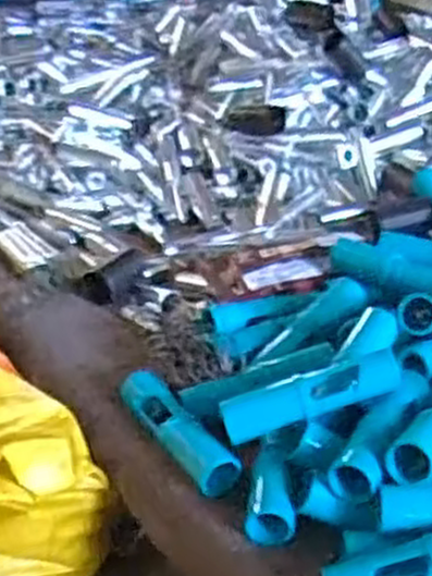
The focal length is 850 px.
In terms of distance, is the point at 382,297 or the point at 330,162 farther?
the point at 330,162

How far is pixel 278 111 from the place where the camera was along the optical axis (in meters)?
1.056

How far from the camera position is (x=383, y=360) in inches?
21.87

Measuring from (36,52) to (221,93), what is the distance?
31.6cm

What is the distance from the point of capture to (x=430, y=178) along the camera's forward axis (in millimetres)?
898

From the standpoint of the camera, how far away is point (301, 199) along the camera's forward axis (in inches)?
37.50

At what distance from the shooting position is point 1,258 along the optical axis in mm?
840

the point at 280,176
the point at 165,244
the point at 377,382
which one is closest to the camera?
the point at 377,382

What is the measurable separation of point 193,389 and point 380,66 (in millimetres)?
657

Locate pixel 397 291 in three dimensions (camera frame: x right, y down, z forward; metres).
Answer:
(0.157, 0.002, 0.728)

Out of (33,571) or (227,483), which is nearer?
(227,483)

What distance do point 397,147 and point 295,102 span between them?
5.44 inches

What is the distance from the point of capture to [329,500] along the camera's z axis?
1.693 feet

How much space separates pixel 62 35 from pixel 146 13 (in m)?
0.134

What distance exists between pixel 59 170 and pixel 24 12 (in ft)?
1.645

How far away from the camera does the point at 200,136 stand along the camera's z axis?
3.317 ft

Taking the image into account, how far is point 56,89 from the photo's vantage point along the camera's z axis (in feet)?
3.737

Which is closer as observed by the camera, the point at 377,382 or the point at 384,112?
the point at 377,382

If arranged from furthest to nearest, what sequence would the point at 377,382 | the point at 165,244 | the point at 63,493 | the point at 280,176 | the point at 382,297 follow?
1. the point at 280,176
2. the point at 165,244
3. the point at 382,297
4. the point at 63,493
5. the point at 377,382

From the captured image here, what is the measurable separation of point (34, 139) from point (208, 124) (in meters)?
0.205

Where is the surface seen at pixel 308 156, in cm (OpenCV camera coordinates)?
(10.8, -15.0, 100.2)

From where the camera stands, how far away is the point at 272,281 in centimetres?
76.1

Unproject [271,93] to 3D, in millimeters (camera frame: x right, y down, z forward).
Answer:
(70, -237, 1086)
